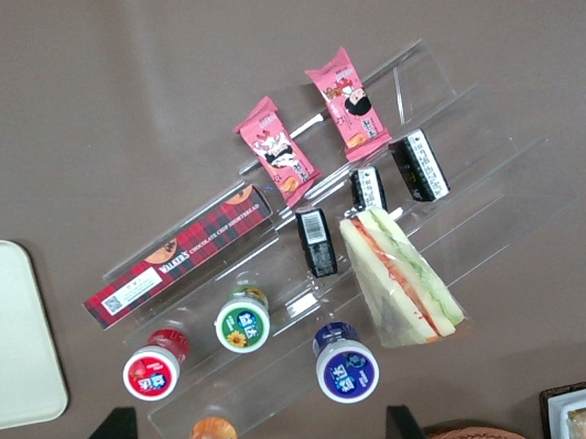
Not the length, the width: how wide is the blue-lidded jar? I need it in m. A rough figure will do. 0.05
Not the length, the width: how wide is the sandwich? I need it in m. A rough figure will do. 0.07
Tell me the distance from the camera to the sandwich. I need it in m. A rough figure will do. 0.36
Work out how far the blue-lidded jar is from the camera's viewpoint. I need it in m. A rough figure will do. 0.37
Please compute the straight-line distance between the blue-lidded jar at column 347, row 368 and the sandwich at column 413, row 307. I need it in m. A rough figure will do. 0.08
